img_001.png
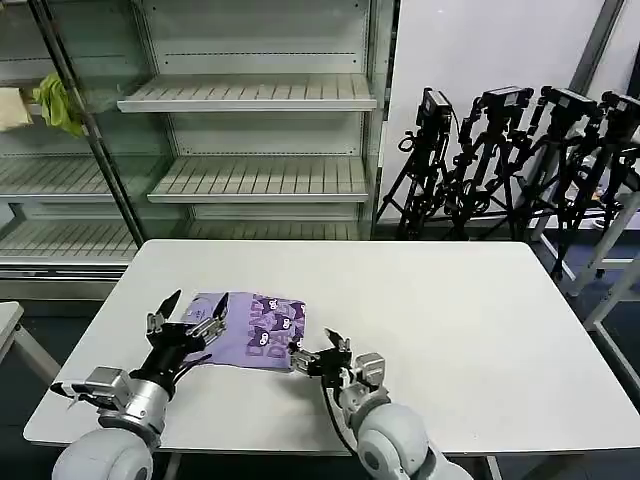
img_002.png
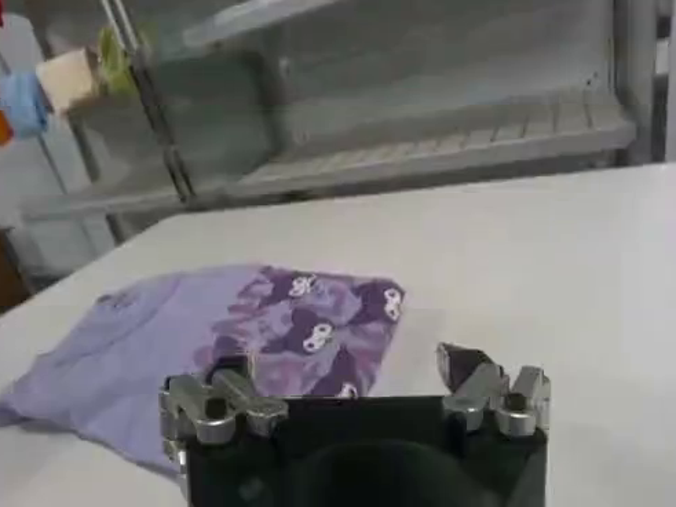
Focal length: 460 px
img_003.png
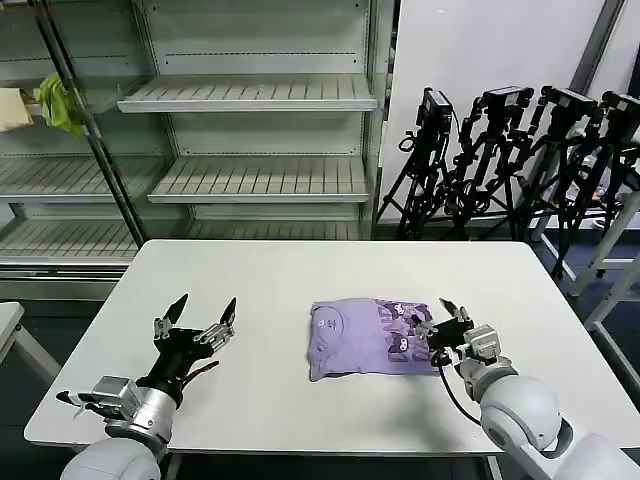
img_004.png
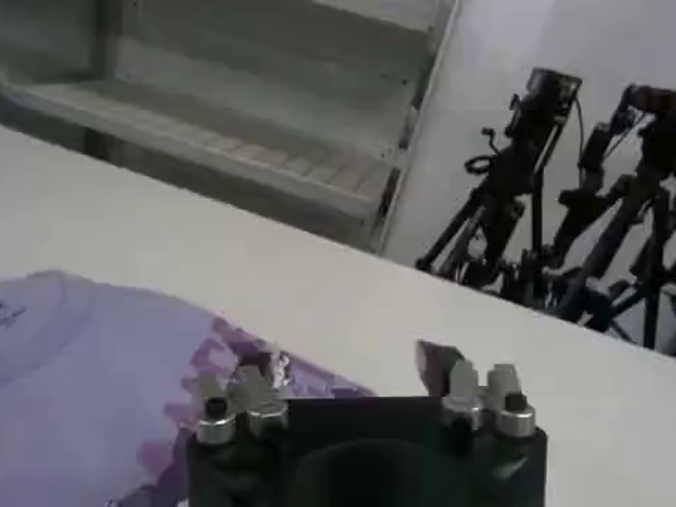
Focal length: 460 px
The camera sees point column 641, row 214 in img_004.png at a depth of 979 millimetres.
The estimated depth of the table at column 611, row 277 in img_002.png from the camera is 307 millimetres.
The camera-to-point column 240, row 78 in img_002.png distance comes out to 1292 millimetres.
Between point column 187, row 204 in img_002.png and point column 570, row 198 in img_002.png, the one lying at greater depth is point column 187, row 204 in img_002.png.
